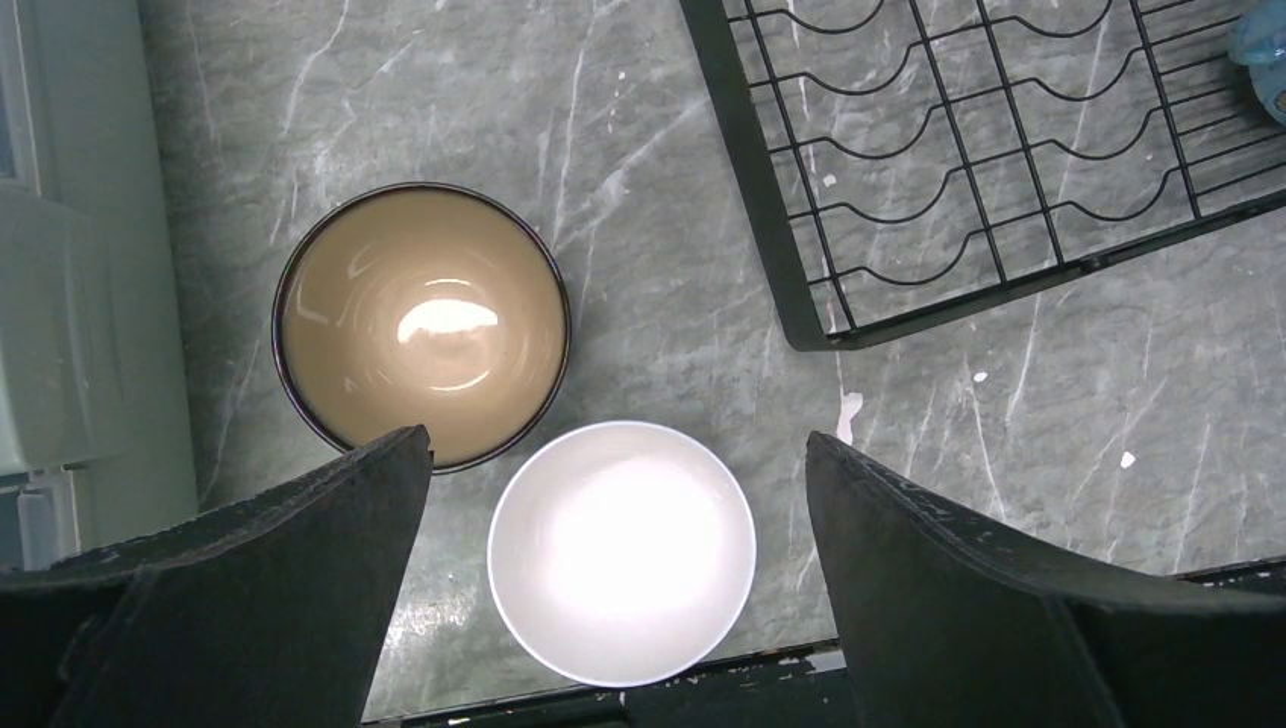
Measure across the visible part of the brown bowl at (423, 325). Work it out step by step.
True size: about 12.3 cm
Opposite edges: (276, 289), (566, 356)
Apparent size = sqrt((566 - 276)^2 + (356 - 289)^2) = 298 px
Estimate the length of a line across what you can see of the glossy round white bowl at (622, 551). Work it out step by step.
True size: about 11.9 cm
Opposite edges: (487, 553), (755, 553)
Apparent size = 755 - 487 = 268 px
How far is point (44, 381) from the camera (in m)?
0.209
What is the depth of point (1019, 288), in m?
0.369
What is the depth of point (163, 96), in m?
0.326
